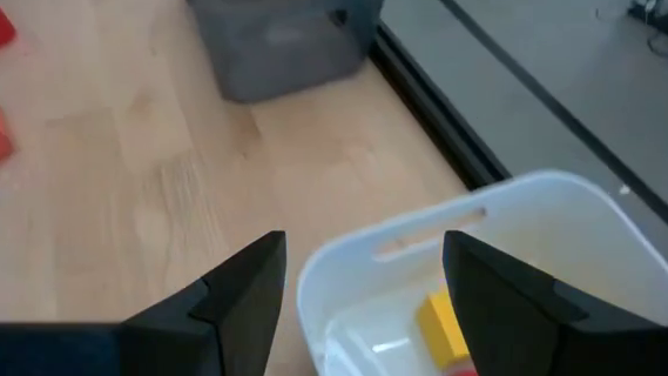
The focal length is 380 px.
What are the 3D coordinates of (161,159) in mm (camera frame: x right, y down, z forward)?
(-118, -20, 258)

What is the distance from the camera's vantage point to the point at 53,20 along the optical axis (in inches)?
13.01

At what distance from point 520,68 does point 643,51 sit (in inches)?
25.43

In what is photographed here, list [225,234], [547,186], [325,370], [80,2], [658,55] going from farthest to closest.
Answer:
[658,55], [80,2], [225,234], [325,370], [547,186]

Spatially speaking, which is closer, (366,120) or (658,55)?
(366,120)

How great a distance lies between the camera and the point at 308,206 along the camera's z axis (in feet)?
0.802

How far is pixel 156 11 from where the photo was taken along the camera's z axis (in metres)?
0.346

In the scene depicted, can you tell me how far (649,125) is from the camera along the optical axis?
1.507 m

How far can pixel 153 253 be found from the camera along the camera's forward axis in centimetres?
22.2

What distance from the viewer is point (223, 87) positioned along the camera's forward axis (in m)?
0.279

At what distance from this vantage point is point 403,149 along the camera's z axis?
0.273 meters

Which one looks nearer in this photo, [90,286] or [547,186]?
[547,186]

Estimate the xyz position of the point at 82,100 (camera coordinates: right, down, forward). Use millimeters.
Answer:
(-191, -66, 282)

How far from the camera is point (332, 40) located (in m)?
0.268

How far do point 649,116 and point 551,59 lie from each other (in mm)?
451

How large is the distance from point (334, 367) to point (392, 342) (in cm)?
3.3

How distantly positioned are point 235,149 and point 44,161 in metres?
0.127

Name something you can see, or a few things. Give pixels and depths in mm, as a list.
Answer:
- white bin [561,222]: 175 mm
